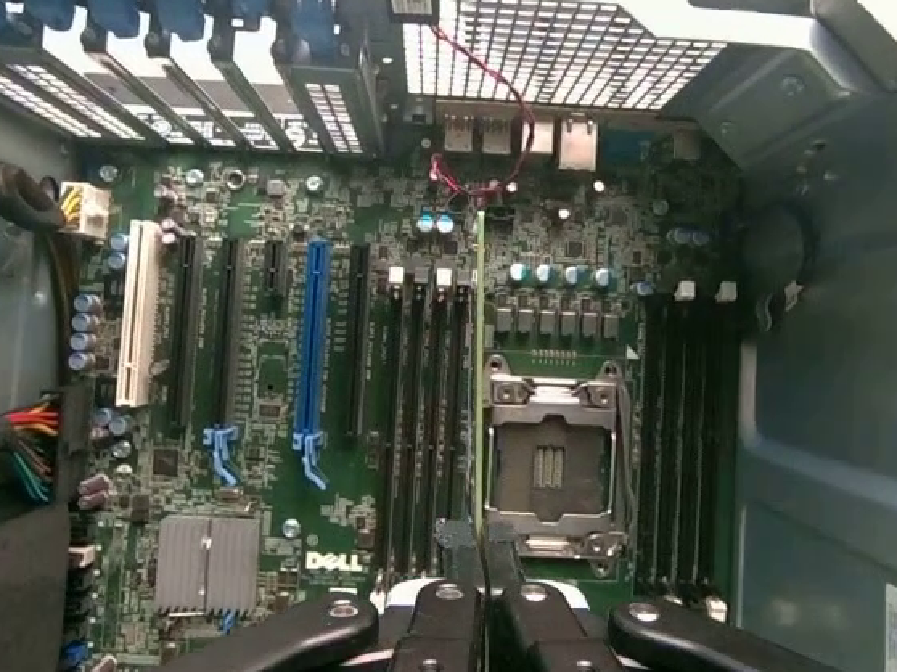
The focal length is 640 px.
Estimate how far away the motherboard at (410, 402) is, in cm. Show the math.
Actual size ~ 29.1 cm
Edges: (95, 412), (704, 394)
Size in pixels = sqrt((704 - 95)**2 + (412 - 394)**2) = 609 px
Distance = focal length * actual size / size in pixels = 640 * 29.1 / 609 = 30.6 cm
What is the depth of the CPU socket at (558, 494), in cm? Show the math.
Actual size ~ 8.5 cm
Edges: (558, 378), (558, 558)
Size in pixels = 558 - 378 = 180 px
Distance = focal length * actual size / size in pixels = 640 * 8.5 / 180 = 30.2 cm
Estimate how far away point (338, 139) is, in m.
0.279
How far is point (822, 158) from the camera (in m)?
0.239
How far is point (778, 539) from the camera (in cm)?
27.1
